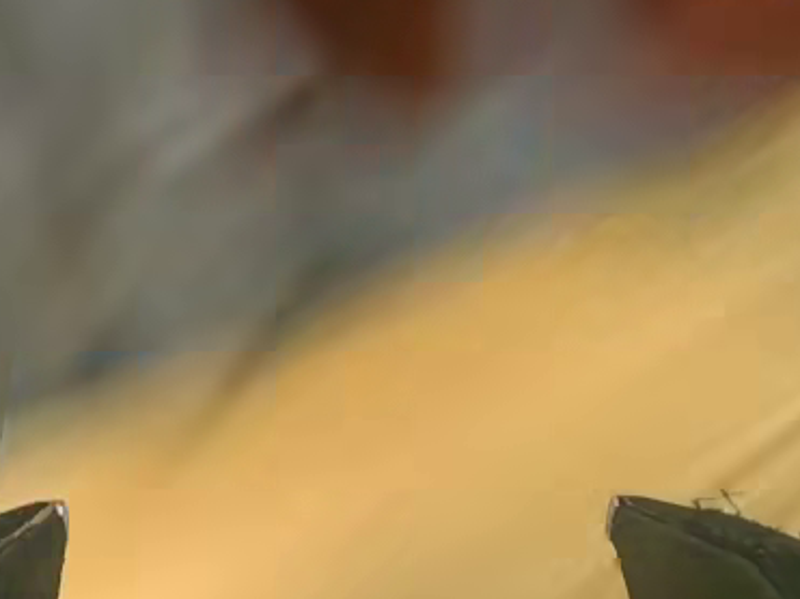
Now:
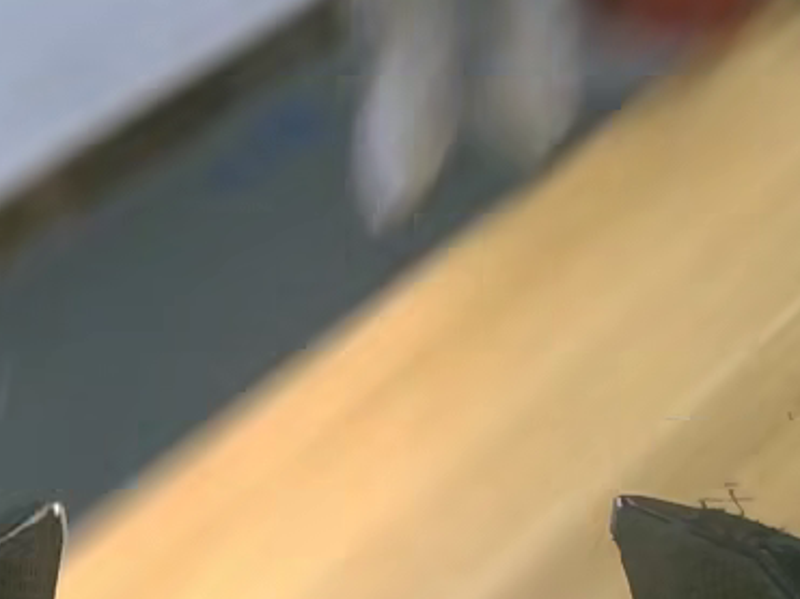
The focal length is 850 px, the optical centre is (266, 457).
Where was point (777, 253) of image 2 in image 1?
out of view
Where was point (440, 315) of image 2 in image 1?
out of view
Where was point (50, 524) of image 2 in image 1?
on the gripper
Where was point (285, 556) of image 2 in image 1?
out of view
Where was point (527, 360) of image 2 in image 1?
out of view
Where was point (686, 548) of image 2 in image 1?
on the gripper
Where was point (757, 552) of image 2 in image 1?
on the gripper
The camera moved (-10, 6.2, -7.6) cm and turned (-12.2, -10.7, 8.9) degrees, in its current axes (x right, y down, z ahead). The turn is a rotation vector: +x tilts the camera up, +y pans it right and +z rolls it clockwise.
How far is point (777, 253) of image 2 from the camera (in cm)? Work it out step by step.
Match in image 1: out of view, so can't triangulate
Estimated depth ≈ 28.3 cm
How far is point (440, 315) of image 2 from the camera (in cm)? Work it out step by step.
Match in image 1: out of view, so can't triangulate
Estimated depth ≈ 29.1 cm
